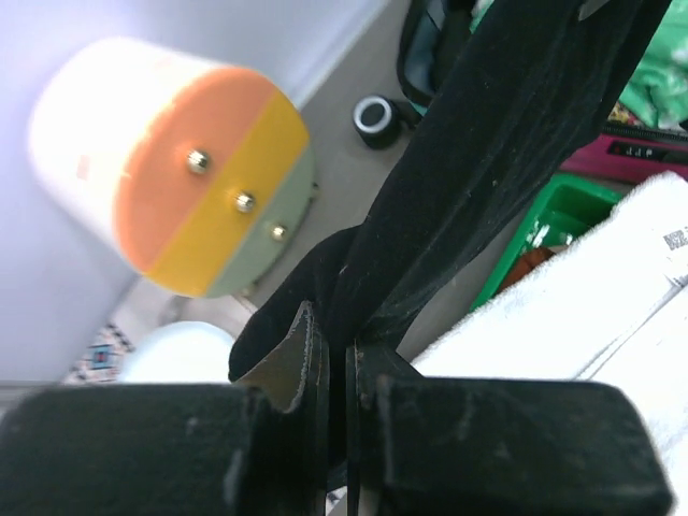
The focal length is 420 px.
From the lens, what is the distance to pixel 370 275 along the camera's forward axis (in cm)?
11.8

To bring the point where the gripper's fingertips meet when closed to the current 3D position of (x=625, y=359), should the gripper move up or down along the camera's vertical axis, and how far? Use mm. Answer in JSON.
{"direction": "down", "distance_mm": 64}

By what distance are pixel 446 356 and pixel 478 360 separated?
0.094 feet

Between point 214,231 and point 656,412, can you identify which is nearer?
point 656,412

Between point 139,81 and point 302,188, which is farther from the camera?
point 302,188

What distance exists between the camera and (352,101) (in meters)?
0.596

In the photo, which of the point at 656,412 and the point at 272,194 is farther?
the point at 272,194

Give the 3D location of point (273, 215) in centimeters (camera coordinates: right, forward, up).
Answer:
(-8.2, 48.6, 5.1)

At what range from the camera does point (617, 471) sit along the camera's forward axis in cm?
3.0

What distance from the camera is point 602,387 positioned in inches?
1.39

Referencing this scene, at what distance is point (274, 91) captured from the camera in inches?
16.22

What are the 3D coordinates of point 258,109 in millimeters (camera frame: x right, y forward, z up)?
(-83, 405, 146)

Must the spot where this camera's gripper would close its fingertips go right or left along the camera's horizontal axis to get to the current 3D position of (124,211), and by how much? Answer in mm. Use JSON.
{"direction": "left", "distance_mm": 186}

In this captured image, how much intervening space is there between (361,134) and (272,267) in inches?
8.05

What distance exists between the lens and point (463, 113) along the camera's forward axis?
0.117 m

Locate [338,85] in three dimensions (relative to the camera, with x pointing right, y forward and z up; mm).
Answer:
(-10, 613, 255)

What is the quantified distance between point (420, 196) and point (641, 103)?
1.445ft

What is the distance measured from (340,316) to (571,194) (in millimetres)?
387

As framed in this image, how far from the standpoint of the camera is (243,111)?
0.393 meters

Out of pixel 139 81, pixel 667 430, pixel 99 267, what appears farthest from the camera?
pixel 99 267

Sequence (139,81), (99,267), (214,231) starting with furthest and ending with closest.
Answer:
(99,267)
(214,231)
(139,81)

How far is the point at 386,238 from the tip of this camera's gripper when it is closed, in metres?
0.042

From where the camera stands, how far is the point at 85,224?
427 mm

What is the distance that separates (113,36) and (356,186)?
31.6cm

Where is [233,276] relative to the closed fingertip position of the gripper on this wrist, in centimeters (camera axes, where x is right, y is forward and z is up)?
(-12.3, 32.9, 0.0)

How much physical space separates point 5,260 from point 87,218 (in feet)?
0.595

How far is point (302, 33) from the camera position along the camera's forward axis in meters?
0.605
